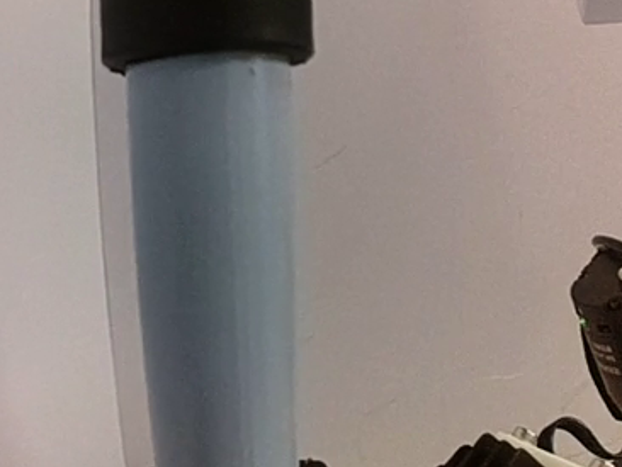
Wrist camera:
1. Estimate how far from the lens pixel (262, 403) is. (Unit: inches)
2.4 in
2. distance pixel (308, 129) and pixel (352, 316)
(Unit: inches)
6.5 in
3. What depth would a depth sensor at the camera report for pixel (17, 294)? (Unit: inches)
18.1 in
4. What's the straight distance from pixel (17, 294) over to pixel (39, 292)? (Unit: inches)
1.1 in
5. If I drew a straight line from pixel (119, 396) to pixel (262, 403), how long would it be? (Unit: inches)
23.4 in
